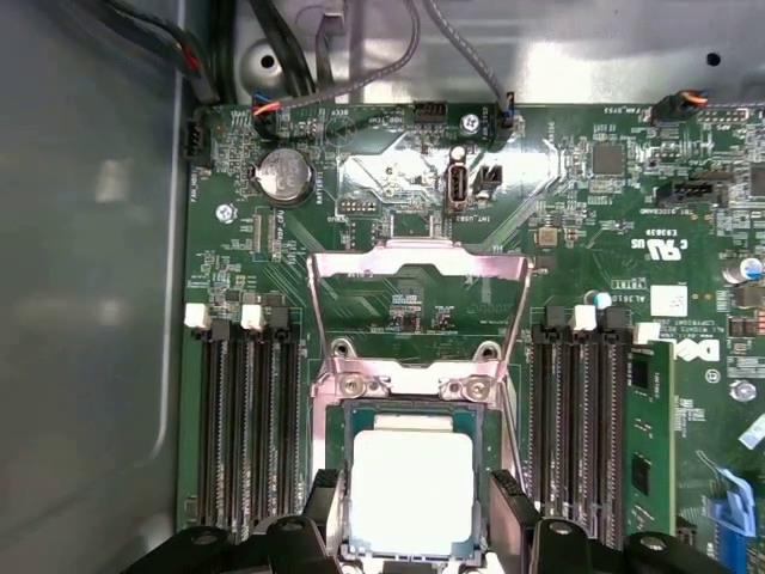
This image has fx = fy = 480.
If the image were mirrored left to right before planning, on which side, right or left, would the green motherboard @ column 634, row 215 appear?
left
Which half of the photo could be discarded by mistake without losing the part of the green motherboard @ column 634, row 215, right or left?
left
